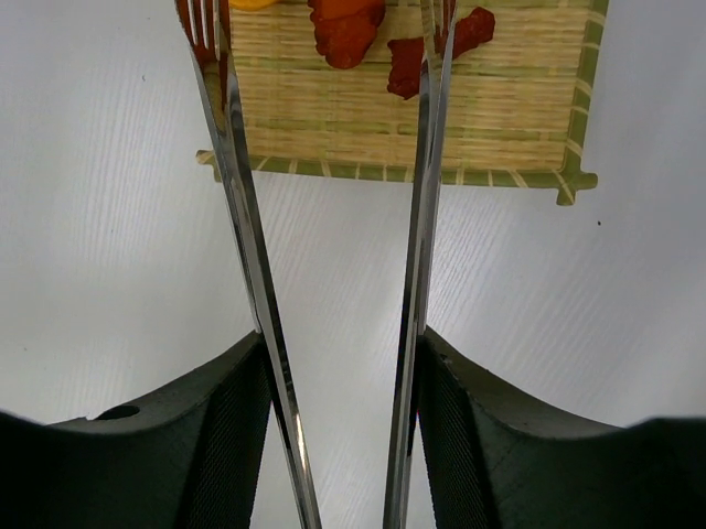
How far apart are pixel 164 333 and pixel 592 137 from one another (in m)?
0.313

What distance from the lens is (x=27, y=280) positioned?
12.68 inches

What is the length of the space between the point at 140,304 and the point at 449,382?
0.935 feet

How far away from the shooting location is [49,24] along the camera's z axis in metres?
0.265

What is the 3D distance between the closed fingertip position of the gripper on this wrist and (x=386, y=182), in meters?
0.142

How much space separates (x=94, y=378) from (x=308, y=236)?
0.215 metres

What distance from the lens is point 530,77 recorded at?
23.6 cm

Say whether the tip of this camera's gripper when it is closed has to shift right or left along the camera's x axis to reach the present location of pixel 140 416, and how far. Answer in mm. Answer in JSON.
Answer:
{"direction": "left", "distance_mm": 31}

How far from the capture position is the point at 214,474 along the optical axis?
0.077 meters

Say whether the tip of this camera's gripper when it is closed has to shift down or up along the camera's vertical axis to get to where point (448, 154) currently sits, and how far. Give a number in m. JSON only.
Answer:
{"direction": "up", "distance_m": 0.086}

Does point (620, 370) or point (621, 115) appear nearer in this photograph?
point (621, 115)

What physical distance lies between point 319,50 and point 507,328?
206 mm

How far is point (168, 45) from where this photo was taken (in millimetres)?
260

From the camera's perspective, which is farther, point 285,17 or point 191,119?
point 191,119

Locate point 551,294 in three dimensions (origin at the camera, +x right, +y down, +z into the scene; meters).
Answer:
(0.127, 0.017, 0.277)

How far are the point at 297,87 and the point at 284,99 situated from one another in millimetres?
10

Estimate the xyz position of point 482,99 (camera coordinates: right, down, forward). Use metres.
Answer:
(0.073, -0.095, 0.243)

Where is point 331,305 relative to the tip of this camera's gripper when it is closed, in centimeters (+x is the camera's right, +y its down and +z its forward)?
(-1.1, 0.6, 14.8)

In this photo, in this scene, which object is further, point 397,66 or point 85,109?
point 85,109

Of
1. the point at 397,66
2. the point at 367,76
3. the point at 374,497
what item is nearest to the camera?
the point at 397,66

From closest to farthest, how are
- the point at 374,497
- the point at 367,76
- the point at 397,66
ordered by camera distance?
the point at 397,66, the point at 367,76, the point at 374,497

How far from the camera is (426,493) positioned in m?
0.334

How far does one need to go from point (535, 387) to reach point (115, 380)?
0.317 metres

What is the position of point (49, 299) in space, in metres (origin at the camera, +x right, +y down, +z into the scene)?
(-0.231, 0.024, 0.325)

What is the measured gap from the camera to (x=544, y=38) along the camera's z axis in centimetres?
23.0

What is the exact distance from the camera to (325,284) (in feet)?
0.961

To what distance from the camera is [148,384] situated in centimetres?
33.6
